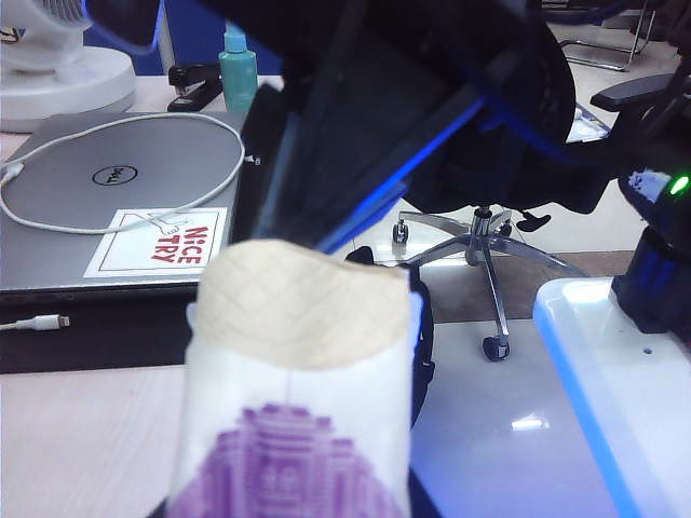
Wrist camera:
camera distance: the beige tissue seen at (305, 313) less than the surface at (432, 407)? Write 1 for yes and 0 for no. 1
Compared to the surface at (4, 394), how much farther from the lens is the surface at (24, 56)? approx. 11.6 inches
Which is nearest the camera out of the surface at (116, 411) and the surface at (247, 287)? the surface at (247, 287)
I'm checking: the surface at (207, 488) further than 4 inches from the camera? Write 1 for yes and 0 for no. 0
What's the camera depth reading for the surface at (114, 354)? approx. 12.5 inches
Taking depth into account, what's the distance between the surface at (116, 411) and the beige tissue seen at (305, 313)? approx. 9.9 inches
